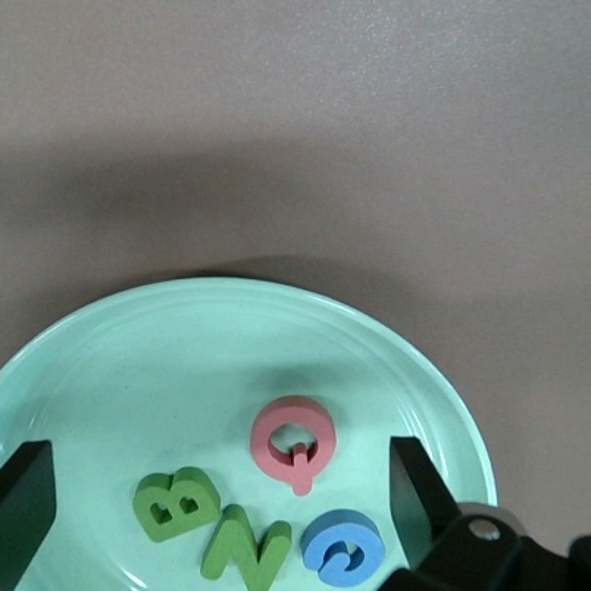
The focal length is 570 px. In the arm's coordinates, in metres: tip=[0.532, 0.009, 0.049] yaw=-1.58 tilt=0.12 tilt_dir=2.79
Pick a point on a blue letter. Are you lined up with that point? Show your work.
Blue letter: pixel (341, 547)
Spot straight below the gripper: (233, 369)
Error right in the picture ≈ 0.042 m
Error up in the picture ≈ -0.078 m
Picture right, in the arm's axes = (cos(yaw), sin(yaw)) = (cos(-1.58), sin(-1.58)) = (-0.009, -1.000)
Picture up, in the arm's axes = (-sin(yaw), cos(yaw)) = (1.000, -0.009)
Move = error right × picture right + error up × picture up = 0.042 × (-0.009, -1.000) + (-0.078) × (1.000, -0.009) = (-0.078, -0.041) m
Goal = tip + move = (0.532, 0.009) + (-0.078, -0.041) = (0.454, -0.032) m
Length of the move = √((-0.078)² + (-0.041)²) = 0.088 m
Lined up (within 0.02 m)? 0.088 ≥ 0.02, so no
